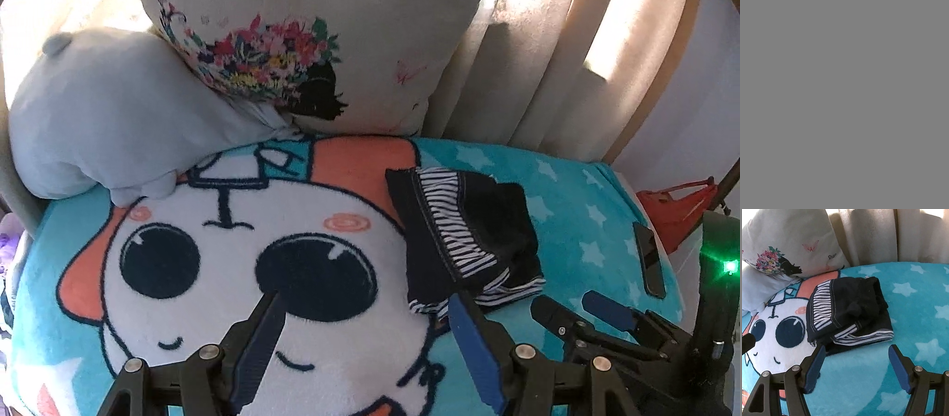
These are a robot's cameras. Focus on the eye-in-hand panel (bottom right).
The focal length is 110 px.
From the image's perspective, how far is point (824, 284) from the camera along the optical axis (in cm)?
23.0

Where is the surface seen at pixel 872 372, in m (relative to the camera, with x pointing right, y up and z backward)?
(0.042, -0.099, -0.164)

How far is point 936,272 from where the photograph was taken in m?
0.25

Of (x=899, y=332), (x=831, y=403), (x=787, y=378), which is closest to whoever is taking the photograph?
(x=787, y=378)

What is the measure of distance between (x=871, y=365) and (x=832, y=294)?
0.484ft

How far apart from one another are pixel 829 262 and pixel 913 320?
269mm

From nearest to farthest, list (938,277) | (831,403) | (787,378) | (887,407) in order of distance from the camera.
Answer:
(787,378) < (887,407) < (831,403) < (938,277)

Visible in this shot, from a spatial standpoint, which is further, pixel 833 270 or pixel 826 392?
pixel 833 270

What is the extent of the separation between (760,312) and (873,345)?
0.42 m

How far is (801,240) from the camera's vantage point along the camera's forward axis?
21.1cm

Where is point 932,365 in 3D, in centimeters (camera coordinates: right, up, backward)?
(14.9, -9.2, -13.6)

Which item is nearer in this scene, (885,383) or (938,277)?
(885,383)

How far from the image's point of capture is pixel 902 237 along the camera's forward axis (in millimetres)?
255

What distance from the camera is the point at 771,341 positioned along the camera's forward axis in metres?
0.26

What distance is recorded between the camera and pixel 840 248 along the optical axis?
30.0cm

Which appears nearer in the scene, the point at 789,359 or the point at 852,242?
the point at 789,359

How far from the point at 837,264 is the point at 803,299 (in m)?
0.15

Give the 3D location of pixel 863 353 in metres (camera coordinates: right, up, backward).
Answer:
(0.030, -0.072, -0.185)

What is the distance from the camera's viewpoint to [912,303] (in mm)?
218

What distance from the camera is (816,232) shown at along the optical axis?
0.21m

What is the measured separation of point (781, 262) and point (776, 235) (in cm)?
8.8

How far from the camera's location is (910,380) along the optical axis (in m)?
0.06

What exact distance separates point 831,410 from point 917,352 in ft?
0.60
